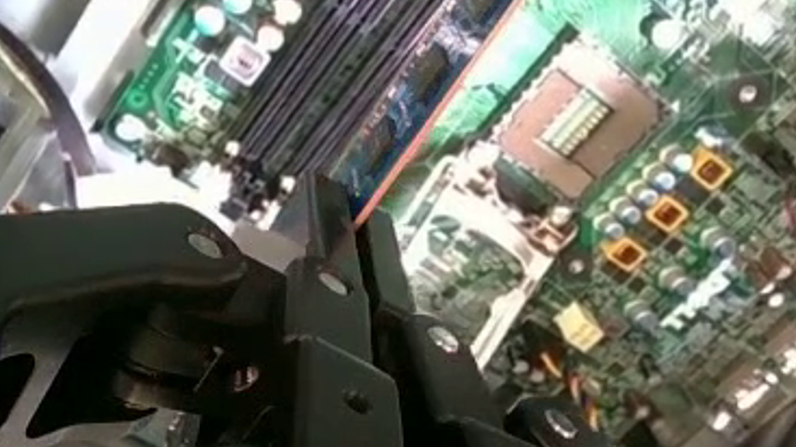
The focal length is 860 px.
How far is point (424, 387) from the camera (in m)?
0.11
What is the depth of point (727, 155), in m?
0.27
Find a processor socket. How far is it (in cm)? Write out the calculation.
Pixel: (586, 118)
Edges: (538, 176), (623, 69)
Size in pixels = √((623 − 538)² + (176 − 69)²) = 137 px
Actual size ≈ 4.0 cm
Depth = focal length × actual size ÷ size in pixels = 860 × 4.0 ÷ 137 = 25.1 cm
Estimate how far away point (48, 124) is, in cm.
23.4
